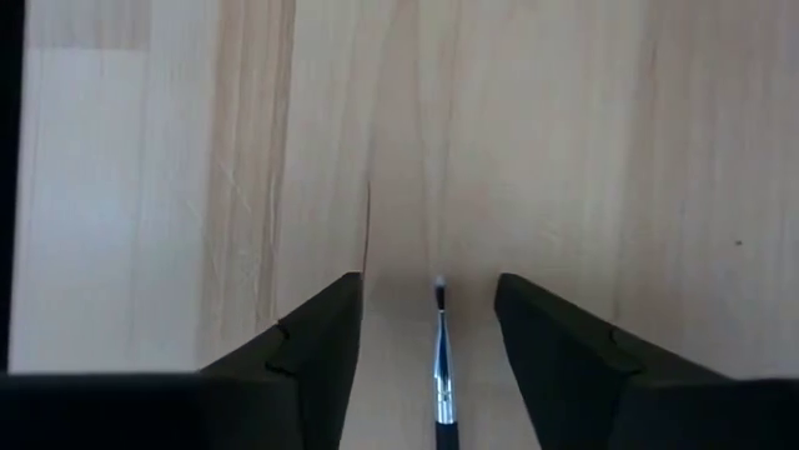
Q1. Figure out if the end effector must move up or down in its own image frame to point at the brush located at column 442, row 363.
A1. Down.

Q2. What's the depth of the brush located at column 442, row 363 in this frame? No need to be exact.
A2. Approximately 11 centimetres.

